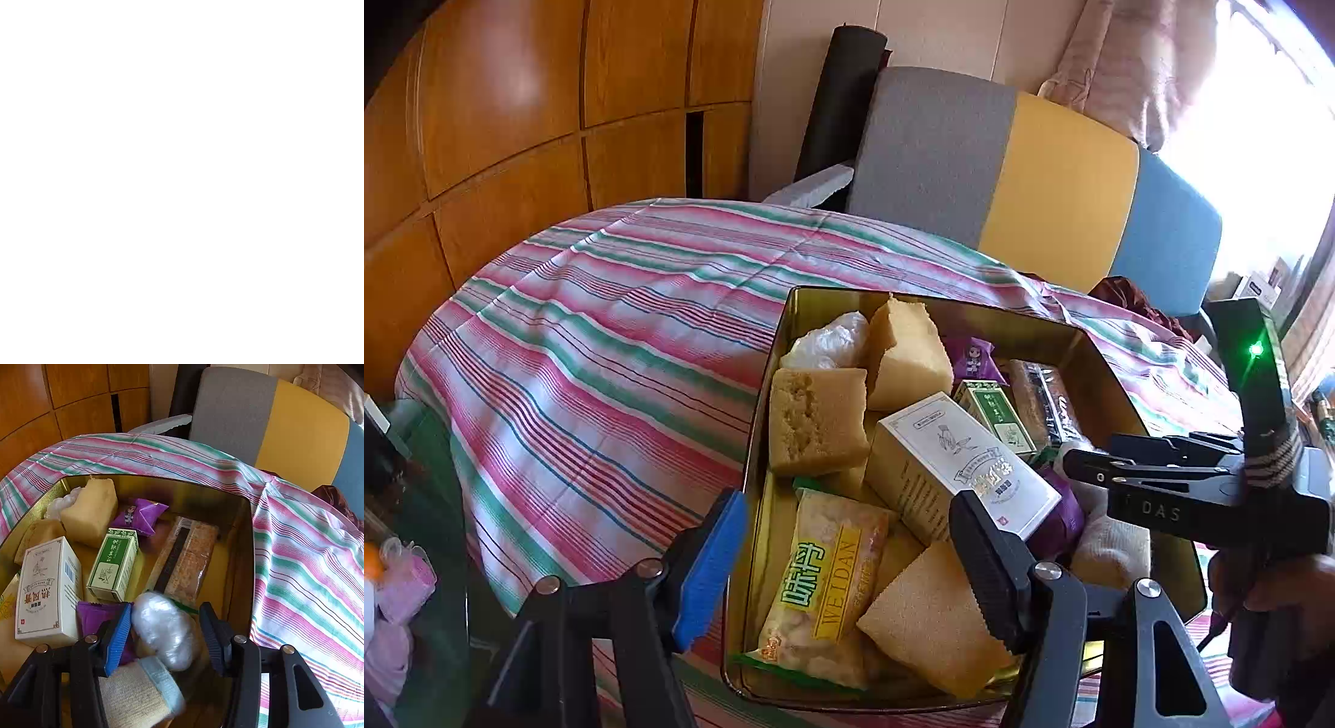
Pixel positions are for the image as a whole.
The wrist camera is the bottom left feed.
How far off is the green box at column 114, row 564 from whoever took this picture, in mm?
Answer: 145 mm.
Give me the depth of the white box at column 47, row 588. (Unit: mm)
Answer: Roughly 100 mm.
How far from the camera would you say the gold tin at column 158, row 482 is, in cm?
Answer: Close to 19.7 cm.
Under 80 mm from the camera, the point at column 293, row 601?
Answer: No.
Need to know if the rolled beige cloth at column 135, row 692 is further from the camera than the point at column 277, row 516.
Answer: No.
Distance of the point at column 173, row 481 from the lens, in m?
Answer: It's 0.192 m away.
